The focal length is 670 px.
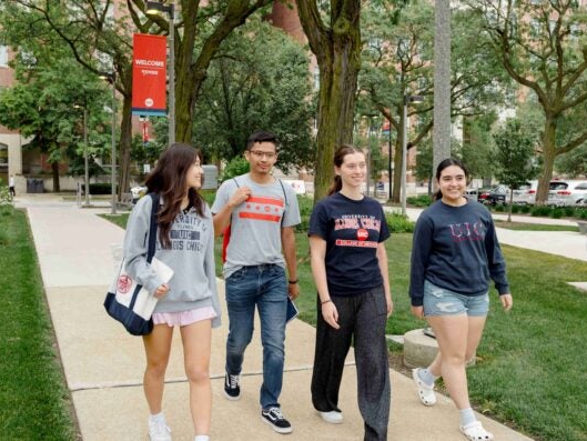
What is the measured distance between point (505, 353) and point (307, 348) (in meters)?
1.82

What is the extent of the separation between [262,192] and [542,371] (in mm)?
2959

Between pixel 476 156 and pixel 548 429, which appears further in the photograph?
pixel 476 156

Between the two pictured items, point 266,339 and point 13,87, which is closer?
point 266,339

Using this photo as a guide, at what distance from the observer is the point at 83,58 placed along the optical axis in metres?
30.1

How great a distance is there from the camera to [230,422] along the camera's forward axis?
14.2ft

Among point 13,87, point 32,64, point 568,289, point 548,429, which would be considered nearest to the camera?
point 548,429

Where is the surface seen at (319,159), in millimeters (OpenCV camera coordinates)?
(433, -1035, 11366)

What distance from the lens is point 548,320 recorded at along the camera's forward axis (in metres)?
7.69

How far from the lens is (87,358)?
229 inches

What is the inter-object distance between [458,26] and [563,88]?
5.66 metres

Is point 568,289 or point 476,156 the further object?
point 476,156

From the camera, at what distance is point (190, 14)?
1807cm

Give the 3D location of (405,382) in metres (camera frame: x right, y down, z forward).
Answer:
(0.89, 1.29, 5.33)

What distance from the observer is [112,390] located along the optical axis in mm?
4933

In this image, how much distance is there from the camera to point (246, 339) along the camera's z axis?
449 cm

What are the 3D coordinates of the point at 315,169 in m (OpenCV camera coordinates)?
(0.39, -0.89, 11.73)

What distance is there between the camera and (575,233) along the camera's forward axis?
21.0 meters

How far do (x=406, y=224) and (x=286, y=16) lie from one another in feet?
155

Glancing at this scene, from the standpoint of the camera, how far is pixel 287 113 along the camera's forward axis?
3981cm

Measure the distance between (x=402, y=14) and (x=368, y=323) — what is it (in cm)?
3489

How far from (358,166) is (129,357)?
119 inches

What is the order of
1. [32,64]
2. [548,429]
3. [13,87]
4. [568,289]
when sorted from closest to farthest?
[548,429] → [568,289] → [32,64] → [13,87]
